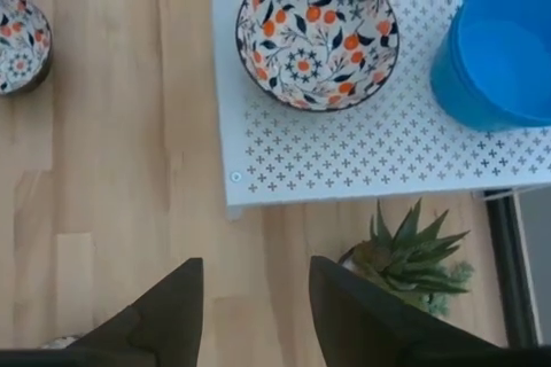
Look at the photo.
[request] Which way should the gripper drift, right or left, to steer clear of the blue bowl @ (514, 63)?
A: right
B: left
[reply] B
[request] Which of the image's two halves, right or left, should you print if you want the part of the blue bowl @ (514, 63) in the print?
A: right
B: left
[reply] A
